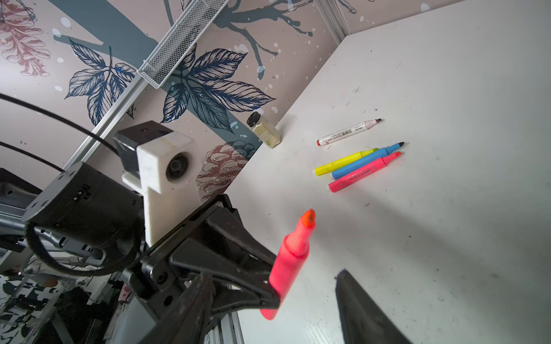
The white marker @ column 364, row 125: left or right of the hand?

Easy: right.

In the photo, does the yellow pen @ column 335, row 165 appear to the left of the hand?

no

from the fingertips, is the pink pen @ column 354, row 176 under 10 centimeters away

no

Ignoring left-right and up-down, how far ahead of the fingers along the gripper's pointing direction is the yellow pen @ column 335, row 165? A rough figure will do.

Roughly 26 centimeters ahead of the tips.

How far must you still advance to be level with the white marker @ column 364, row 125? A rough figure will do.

31 centimeters in the pointing direction.

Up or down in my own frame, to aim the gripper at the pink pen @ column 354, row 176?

For pointing at the pink pen @ column 354, row 176, the required vertical shift in the end effector's frame is down.

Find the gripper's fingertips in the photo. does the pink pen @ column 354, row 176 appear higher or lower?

In the photo, the pink pen @ column 354, row 176 appears higher than the gripper's fingertips.

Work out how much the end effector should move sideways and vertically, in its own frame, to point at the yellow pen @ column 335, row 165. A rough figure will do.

You'd move 12 centimeters to the right and 7 centimeters down.

